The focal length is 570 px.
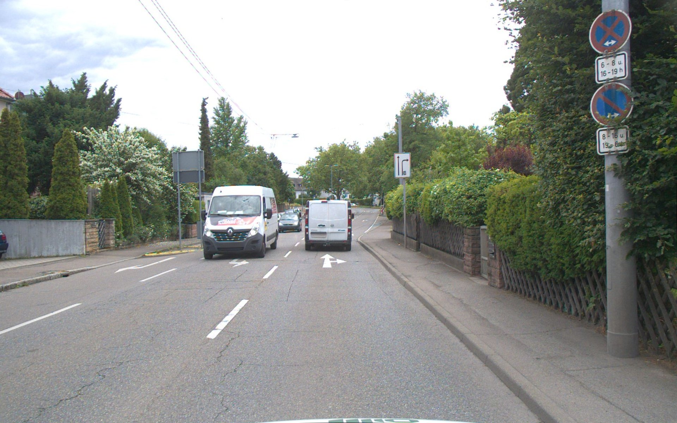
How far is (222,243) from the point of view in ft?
61.8

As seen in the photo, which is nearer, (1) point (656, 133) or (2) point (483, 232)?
(1) point (656, 133)

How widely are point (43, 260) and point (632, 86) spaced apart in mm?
18592

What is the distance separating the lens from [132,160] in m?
26.8

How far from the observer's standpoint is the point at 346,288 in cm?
1113

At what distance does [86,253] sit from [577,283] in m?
18.5

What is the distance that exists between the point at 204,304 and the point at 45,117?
97.3 ft

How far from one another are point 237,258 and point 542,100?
42.6ft

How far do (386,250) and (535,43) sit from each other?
1363cm

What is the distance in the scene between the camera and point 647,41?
238 inches

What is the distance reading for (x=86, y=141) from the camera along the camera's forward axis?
2772 cm

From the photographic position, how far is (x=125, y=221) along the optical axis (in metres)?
25.5

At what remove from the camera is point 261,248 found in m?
19.2

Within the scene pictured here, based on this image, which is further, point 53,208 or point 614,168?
point 53,208

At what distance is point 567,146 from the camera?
6.29 metres

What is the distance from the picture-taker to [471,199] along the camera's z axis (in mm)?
12142

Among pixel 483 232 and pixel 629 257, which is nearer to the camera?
pixel 629 257

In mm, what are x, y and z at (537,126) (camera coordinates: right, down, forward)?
(2493, -1004, 7335)

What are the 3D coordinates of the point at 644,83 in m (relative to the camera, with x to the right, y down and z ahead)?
(3.12, -1.23, 5.90)

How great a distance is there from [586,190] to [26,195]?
2248 cm

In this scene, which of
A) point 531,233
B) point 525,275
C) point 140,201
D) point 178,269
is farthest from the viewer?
point 140,201

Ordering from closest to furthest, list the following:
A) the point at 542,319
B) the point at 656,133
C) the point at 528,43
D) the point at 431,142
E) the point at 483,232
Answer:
the point at 656,133, the point at 528,43, the point at 542,319, the point at 483,232, the point at 431,142

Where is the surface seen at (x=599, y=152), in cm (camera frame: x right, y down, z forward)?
(258, -53, 576)
